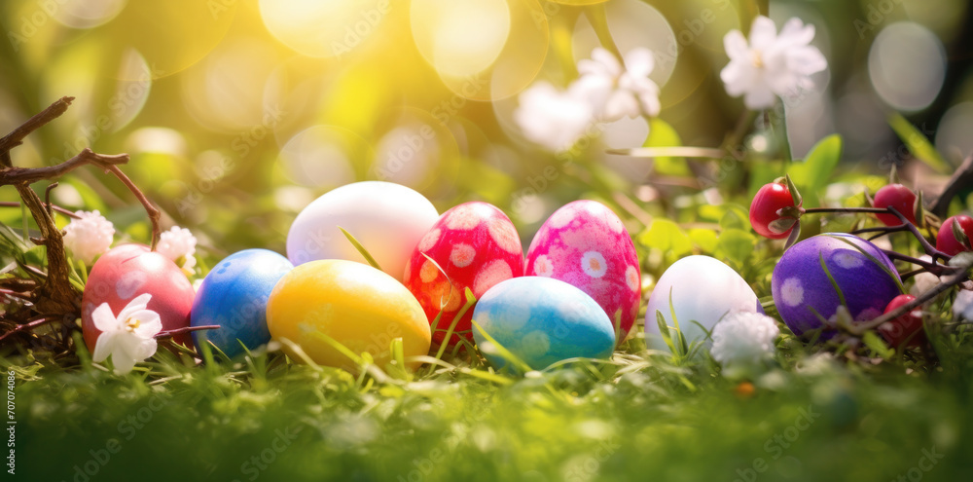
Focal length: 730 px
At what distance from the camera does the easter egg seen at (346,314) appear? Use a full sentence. The distance from the camera to the easter egg seen at (346,314) is 24.1 cm.
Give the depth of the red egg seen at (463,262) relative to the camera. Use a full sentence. The red egg seen at (463,262) has a depth from the camera of 27.5 cm.
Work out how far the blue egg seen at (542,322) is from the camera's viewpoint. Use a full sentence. The blue egg seen at (542,322) has a depth from the camera of 24.3 cm.
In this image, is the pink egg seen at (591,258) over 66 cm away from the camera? no
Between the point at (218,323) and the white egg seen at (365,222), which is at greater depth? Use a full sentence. Looking at the point at (218,323) and the white egg seen at (365,222), the one further back is the white egg seen at (365,222).
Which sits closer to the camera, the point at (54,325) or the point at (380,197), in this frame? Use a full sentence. Of the two, the point at (54,325) and the point at (380,197), the one nearest the camera is the point at (54,325).
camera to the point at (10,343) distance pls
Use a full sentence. From the look of it, the point at (10,343) is 25.4 cm from the camera.
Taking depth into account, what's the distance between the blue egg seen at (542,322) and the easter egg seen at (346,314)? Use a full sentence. The estimated distance from the easter egg seen at (346,314) to the blue egg seen at (542,322) is 6.5 cm.
